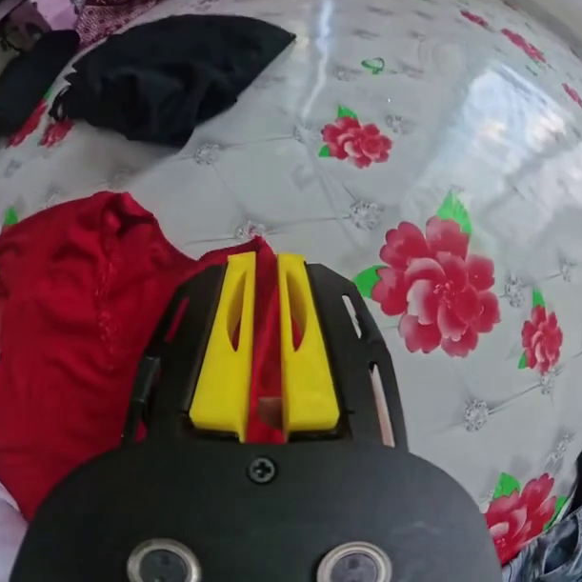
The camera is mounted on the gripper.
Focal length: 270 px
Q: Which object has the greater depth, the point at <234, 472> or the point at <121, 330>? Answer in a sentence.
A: Of the two, the point at <234, 472> and the point at <121, 330>, the farther is the point at <121, 330>.
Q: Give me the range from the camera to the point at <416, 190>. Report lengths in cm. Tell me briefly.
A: The depth of the point at <416, 190> is 26.7 cm.
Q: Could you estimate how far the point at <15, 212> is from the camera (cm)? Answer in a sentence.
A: Seen from the camera, the point at <15, 212> lies at a depth of 25.9 cm.
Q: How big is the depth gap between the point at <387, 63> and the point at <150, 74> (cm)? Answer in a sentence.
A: The additional distance from the camera to the point at <387, 63>, beyond the point at <150, 74>, is 11.8 cm.
